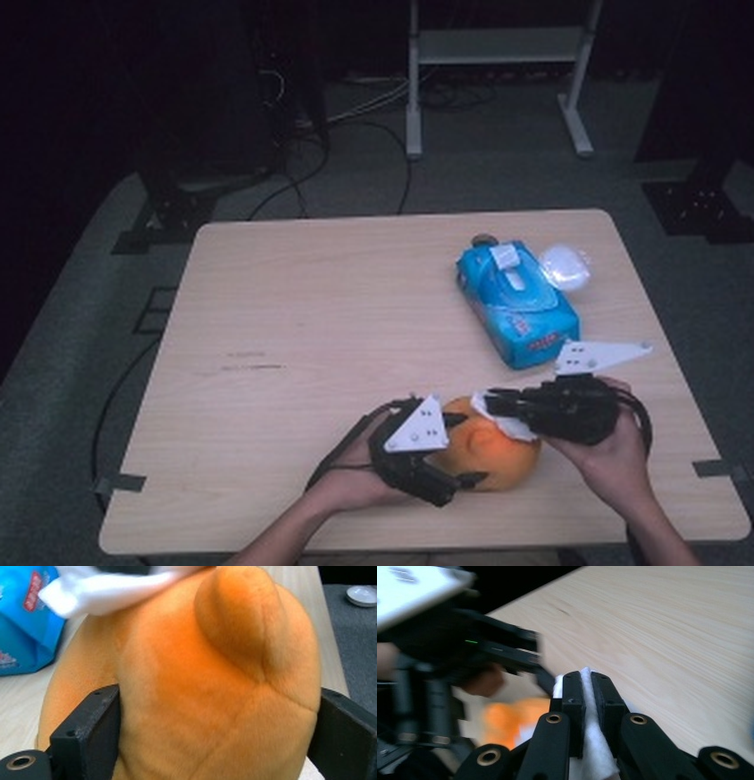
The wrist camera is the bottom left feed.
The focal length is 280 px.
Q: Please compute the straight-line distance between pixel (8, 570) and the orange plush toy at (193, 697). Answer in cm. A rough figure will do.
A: 24 centimeters
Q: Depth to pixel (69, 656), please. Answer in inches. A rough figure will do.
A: 4 inches
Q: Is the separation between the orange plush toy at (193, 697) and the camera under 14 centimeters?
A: yes
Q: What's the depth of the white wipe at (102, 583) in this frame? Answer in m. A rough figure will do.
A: 0.08 meters
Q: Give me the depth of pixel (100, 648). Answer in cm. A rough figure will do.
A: 9 centimeters
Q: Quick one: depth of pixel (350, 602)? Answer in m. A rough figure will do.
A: 1.49 meters
